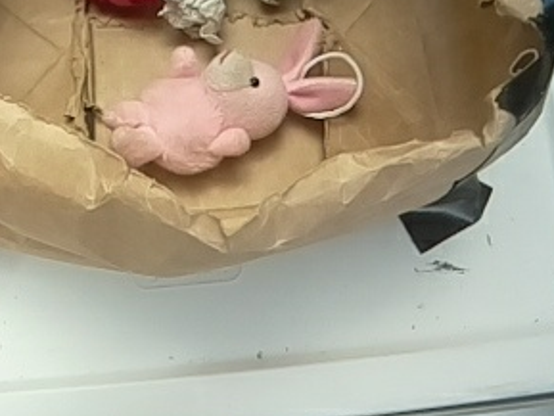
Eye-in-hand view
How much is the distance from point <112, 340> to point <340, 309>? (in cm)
10.3
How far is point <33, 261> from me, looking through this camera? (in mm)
272
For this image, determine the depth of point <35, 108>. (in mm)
275
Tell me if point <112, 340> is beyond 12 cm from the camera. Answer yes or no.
Yes
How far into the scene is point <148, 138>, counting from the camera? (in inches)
9.9
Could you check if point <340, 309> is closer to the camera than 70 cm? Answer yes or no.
Yes
